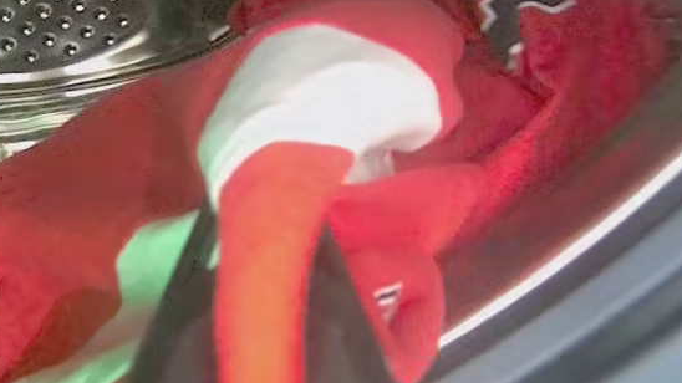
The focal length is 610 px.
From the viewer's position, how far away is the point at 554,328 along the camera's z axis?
0.200 m

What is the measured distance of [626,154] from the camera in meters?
0.210

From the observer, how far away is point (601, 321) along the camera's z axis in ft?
0.632

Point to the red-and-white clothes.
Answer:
(82, 193)

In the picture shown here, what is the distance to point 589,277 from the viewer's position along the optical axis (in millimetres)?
200

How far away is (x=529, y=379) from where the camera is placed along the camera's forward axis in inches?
7.69

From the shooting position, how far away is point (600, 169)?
0.214 meters

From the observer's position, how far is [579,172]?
0.220 metres
